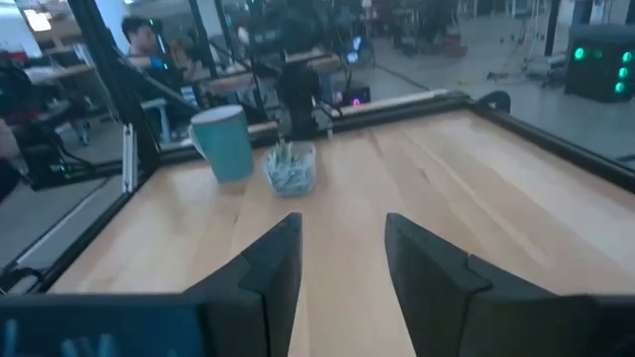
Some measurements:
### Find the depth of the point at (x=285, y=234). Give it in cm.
8.5

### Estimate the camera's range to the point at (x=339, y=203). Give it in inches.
18.4

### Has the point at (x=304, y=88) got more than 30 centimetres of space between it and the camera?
yes

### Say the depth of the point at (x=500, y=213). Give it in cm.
38.1

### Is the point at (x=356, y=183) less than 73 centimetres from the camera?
yes

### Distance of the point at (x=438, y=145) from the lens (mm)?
587

